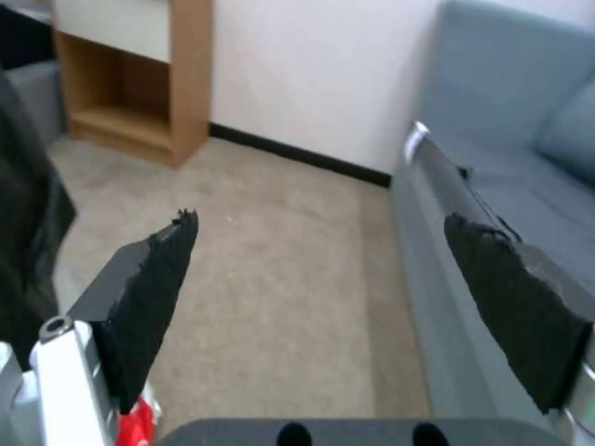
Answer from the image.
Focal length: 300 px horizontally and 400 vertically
How far off is pixel (x=185, y=413) from whoever took this picture?
Answer:
50cm
So how far is pixel (x=185, y=413) from pixel (x=147, y=208)?
Answer:
53cm
Compute the depth difference, pixel (x=147, y=208) minus pixel (x=294, y=379).
Answer:
29cm
How far is it from pixel (x=291, y=98) over to pixel (x=537, y=360)?
Answer:
124cm
Depth-wise, which is further back, pixel (x=291, y=98) or pixel (x=106, y=166)?
Answer:
pixel (x=291, y=98)
I'd like to know the distance between pixel (x=106, y=166) and pixel (x=294, y=379).
Answer:
83cm
hey which is further back, pixel (x=70, y=105) or pixel (x=537, y=360)
Answer:
pixel (x=70, y=105)
